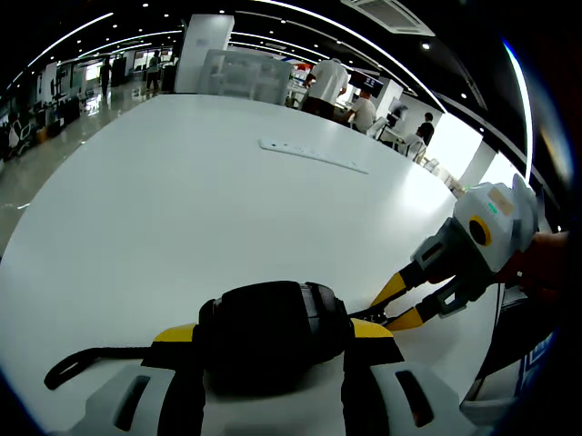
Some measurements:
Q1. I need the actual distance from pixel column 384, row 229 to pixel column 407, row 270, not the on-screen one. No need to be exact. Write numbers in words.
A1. Five inches

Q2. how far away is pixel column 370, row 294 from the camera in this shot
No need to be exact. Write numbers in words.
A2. Seven inches

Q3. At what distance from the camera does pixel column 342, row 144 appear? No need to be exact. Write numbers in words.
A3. Twenty-one inches

